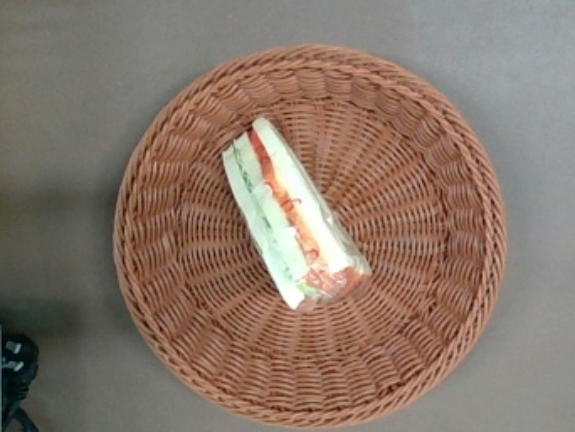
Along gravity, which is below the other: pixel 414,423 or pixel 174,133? pixel 414,423
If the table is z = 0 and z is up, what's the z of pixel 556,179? 0 centimeters
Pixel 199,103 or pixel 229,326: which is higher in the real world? pixel 199,103
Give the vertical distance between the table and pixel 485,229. 4 centimeters
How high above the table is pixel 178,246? 2 centimeters
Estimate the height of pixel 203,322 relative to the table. 2 centimeters
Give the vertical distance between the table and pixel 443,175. 3 centimeters
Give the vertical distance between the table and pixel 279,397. 4 centimeters
